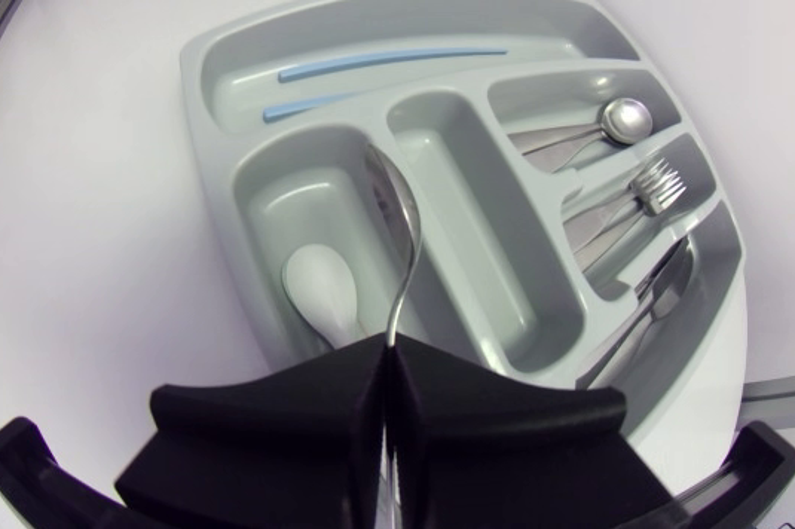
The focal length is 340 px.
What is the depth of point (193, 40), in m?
0.129
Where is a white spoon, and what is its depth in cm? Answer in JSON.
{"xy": [321, 283], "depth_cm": 13.8}
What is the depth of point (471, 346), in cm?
11.6
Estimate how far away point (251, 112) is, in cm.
16.0
